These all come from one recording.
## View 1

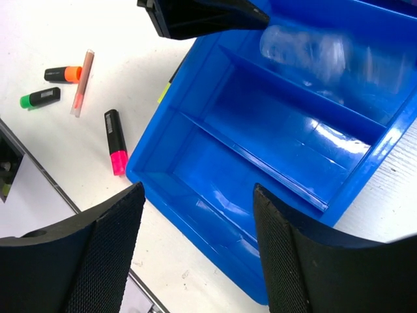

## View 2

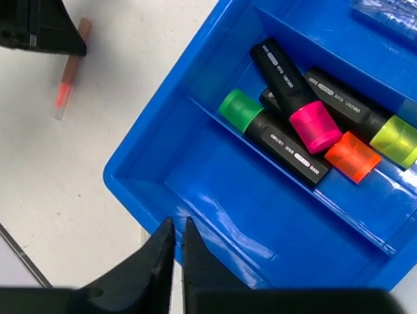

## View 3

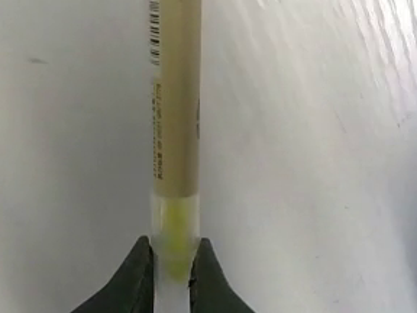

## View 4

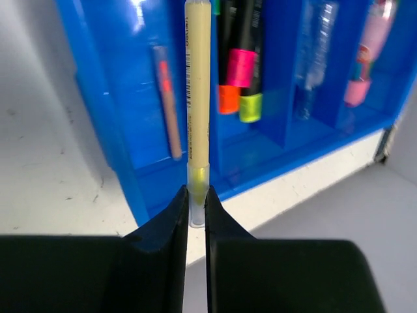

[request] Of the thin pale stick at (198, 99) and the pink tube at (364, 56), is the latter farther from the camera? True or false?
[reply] True.
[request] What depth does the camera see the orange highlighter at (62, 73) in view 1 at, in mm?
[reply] 461 mm.
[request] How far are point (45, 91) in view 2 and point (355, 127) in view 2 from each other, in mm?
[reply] 342 mm.
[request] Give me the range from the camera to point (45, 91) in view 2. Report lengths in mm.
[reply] 428 mm.
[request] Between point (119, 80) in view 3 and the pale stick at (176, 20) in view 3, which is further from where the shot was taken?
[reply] Point (119, 80) in view 3.
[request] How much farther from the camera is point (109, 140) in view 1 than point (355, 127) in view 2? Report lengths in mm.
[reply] 118 mm.
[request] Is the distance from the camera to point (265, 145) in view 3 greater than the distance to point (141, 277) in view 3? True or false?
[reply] True.
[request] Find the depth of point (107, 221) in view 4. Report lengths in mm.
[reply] 303 mm.
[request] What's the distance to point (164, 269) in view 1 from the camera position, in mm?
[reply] 350 mm.
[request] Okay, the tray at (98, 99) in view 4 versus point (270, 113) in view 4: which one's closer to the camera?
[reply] The tray at (98, 99) in view 4.
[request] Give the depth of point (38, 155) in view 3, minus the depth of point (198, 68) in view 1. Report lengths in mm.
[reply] -99 mm.
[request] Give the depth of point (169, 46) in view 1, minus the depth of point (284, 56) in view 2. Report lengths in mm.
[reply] 78 mm.
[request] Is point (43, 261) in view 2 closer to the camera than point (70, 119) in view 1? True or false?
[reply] True.
